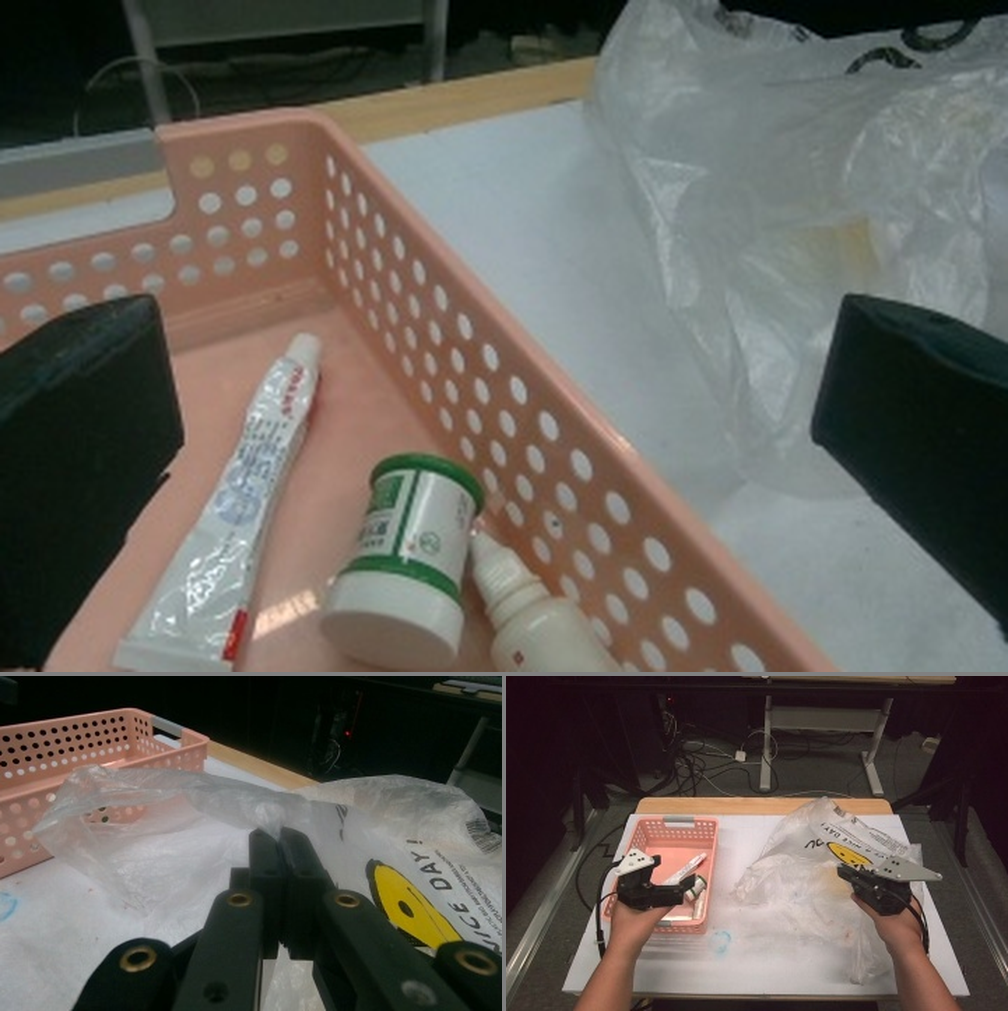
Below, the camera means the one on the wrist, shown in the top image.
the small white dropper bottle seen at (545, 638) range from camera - 18.0 centimetres
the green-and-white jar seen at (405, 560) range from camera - 18.2 centimetres
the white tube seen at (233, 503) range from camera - 21.2 centimetres
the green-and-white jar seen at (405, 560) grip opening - 3.3 centimetres
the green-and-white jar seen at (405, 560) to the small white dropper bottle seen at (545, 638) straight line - 4.5 centimetres
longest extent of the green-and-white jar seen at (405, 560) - 6.4 centimetres
